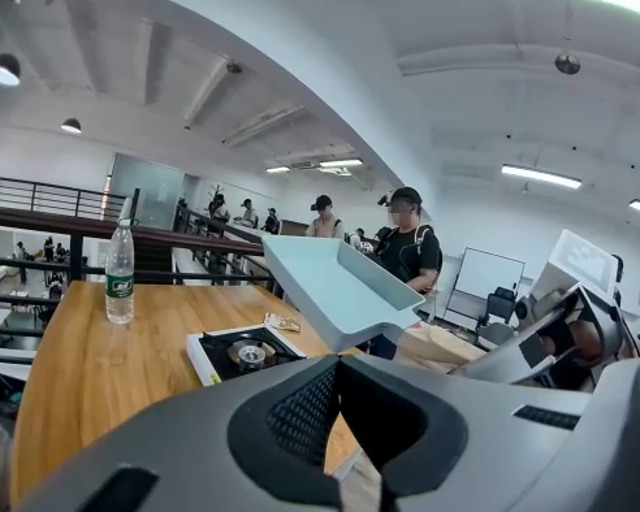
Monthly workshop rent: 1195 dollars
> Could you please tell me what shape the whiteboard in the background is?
Rectangular
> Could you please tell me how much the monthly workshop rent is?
The monthly workshop rent is 1195 dollars.
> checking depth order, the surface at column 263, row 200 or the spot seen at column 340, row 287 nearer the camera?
the spot seen at column 340, row 287
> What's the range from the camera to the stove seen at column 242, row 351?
0.45 m
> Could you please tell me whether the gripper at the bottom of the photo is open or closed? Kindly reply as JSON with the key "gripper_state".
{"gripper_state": "open"}
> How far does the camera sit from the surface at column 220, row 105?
3.57 m
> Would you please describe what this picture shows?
A gripper's-eye view of a bright indoor space shows a wooden table with a plastic bottle and a small portable stove on it, a pale blue tray held up nearby, and several people in the background.
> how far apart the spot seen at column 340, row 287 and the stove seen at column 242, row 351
0.34 m
